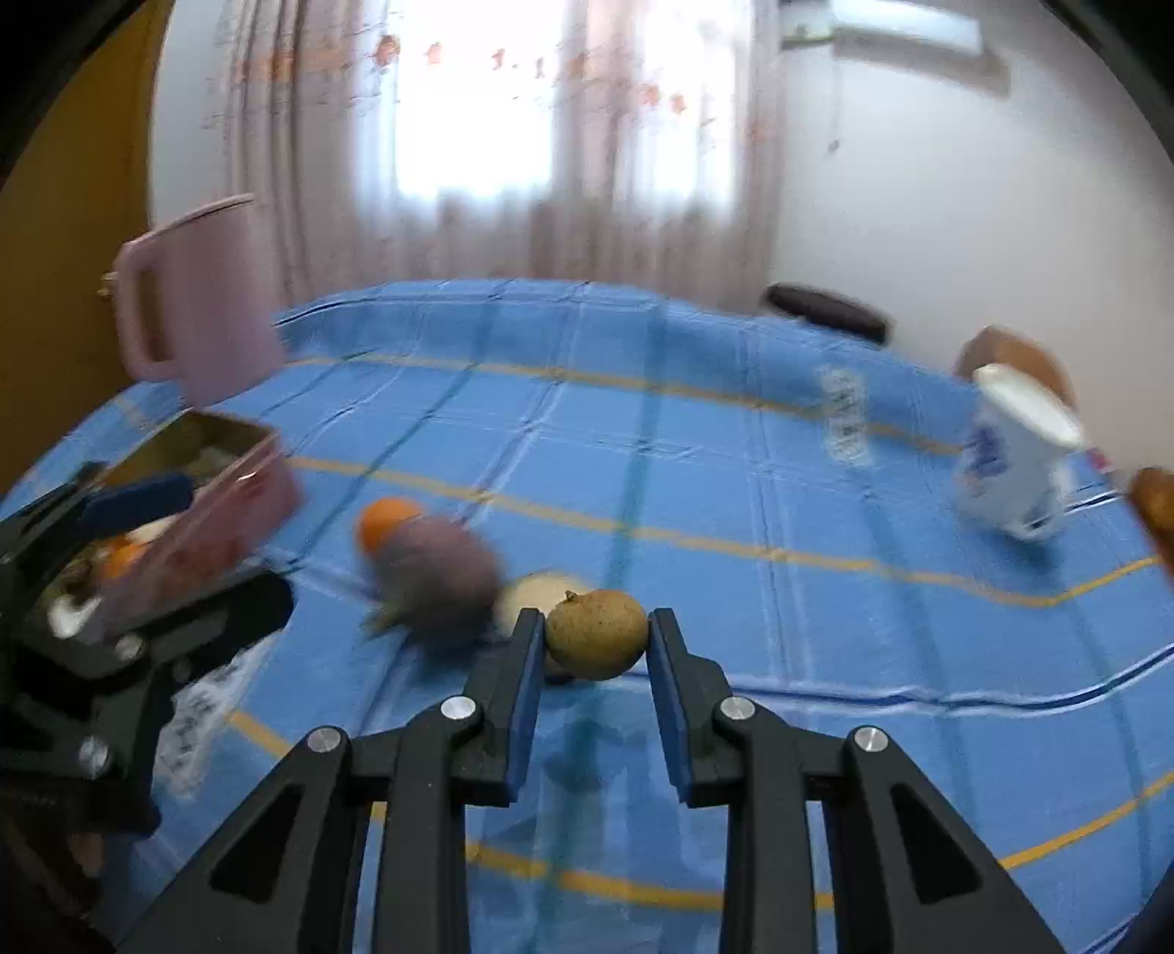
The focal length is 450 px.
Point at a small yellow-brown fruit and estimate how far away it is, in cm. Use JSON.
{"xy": [596, 634], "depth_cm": 10.8}
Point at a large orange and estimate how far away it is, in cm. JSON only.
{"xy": [385, 514], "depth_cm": 18.0}
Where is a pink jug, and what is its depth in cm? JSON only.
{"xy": [234, 282], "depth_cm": 30.4}
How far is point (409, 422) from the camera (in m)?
0.298
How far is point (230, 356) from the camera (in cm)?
33.6
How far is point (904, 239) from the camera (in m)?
1.510
